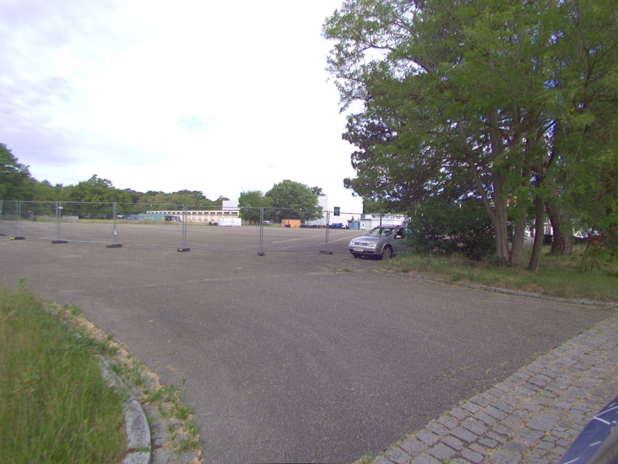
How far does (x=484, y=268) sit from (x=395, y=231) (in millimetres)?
5189

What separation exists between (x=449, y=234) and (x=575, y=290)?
5.78 meters

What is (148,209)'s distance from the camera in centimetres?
1690

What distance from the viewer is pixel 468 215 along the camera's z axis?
533 inches

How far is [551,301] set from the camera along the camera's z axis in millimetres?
8449

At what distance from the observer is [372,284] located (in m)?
9.49

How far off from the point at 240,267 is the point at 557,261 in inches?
495

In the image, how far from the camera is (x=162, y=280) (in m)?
8.80

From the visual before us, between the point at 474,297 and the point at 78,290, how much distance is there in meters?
8.15

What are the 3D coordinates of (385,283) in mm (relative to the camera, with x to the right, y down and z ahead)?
(1926, 1246, 9777)

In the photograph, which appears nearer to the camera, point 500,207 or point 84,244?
point 500,207

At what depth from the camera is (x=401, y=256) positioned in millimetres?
13629

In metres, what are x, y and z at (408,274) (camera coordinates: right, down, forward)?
(3.01, 1.24, 11.70)

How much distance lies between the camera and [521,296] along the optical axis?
886 cm

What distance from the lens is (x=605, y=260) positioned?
15098mm

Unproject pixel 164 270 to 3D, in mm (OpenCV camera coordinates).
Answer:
(-3929, 1012, 10336)

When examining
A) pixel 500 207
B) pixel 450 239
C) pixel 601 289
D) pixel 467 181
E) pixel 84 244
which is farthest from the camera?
pixel 84 244

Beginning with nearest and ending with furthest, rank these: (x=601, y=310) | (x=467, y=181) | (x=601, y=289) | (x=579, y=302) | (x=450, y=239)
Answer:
(x=601, y=310) → (x=579, y=302) → (x=601, y=289) → (x=450, y=239) → (x=467, y=181)

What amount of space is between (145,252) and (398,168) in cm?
1031

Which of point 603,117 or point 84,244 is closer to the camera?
point 603,117

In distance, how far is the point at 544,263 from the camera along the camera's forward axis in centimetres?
1501

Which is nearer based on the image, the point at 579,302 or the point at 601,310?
the point at 601,310

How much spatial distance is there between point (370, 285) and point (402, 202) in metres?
11.4
